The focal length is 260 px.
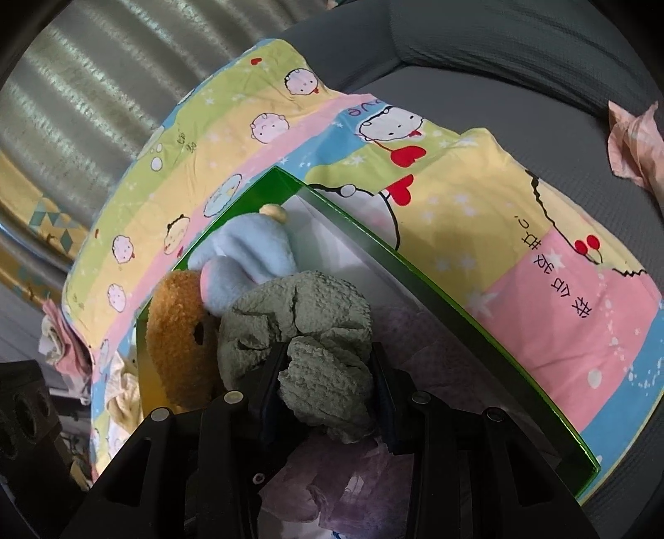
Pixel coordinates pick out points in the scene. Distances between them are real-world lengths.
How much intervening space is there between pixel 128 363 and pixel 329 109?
0.565 metres

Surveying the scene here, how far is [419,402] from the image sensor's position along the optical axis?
0.235 feet

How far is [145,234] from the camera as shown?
46.5 cm

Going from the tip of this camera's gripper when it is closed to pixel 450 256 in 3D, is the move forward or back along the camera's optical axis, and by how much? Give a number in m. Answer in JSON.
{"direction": "forward", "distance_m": 0.041}

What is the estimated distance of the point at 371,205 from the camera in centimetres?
22.3

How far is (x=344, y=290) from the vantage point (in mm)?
117

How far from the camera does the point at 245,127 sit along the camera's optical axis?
41.9 cm

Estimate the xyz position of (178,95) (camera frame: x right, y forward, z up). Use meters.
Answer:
(-0.518, 0.580, 0.644)

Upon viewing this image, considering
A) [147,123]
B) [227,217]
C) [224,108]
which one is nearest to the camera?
[227,217]

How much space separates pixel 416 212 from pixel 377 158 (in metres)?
0.103

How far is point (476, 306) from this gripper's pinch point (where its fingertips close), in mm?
97

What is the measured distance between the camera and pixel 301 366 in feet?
0.292

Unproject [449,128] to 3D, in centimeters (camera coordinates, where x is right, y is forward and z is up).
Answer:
(14.4, 24.4, 18.8)

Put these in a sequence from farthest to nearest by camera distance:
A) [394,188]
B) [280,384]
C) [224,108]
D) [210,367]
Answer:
[224,108], [394,188], [210,367], [280,384]

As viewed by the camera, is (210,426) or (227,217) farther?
(227,217)

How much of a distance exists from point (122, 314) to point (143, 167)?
361mm

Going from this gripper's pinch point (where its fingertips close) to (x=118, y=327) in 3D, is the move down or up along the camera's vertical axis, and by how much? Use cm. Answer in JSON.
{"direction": "down", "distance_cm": 7.3}

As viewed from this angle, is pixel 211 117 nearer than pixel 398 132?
No

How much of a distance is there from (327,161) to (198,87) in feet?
1.403

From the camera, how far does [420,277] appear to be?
0.303 ft

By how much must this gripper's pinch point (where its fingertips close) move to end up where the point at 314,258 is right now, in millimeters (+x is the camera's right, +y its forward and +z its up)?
(-14, 82, 57)

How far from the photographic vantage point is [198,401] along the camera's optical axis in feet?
0.375

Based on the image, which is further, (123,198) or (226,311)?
(123,198)

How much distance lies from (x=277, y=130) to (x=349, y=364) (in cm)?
48.6

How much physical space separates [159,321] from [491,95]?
18.39 inches

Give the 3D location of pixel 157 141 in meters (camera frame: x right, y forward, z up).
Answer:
(-0.392, 0.415, 0.322)

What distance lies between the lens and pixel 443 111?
0.879 ft
